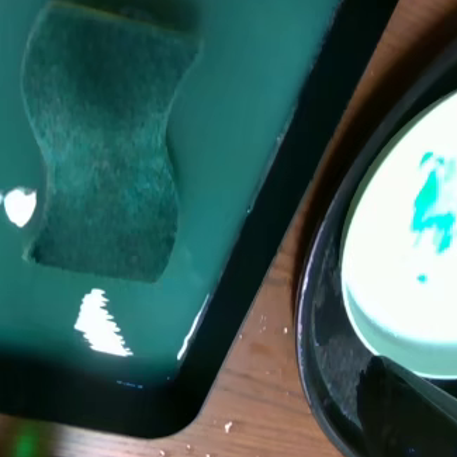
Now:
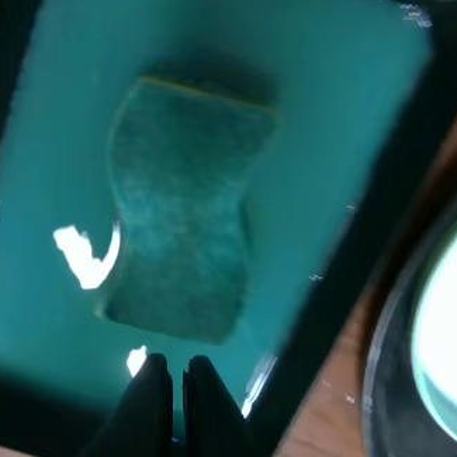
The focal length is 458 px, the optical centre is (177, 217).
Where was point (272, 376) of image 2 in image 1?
[205, 312]
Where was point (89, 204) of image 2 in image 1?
[7, 144]
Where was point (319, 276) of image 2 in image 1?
[249, 209]
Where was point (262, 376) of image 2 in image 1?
[198, 311]
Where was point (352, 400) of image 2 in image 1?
[286, 330]
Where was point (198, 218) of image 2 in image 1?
[122, 152]
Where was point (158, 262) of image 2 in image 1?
[83, 200]
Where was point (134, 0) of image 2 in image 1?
out of view
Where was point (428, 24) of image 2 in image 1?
out of view
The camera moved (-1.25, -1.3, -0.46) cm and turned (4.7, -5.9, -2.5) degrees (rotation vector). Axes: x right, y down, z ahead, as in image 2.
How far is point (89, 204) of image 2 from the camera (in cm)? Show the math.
Match in image 1: (7, 144)
Lens distortion: small
Without the rotation = (7, 144) rotated by (-4.7, 5.9, 2.5) degrees = (63, 178)
Parallax in x = 63 - 89 = -26 px
Pixels from centre = 63 - 177 = -114 px
Depth = (focal length × move right - pixels from centre × move ahead) / parallax = (458 × (-1.25) - (-114) × (-0.46)) / (-26) = (-572.5 - 52.44) / (-26) = -624.94 / (-26) = 24.0 cm
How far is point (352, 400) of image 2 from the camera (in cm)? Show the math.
Match in image 1: (286, 330)
Lens distortion: small
Without the rotation = (286, 330) rotated by (-4.7, 5.9, 2.5) degrees = (334, 381)
Parallax in y = 381 - 400 = -19 px
Pixels from centre = 381 - 217 = 164 px
Depth = (focal length × move down - pixels from centre × move ahead) / parallax = (458 × (-1.3) - 164 × (-0.46)) / (-19) = (-595.4 - (-75.44)) / (-19) = -519.96 / (-19) = 27.4 cm
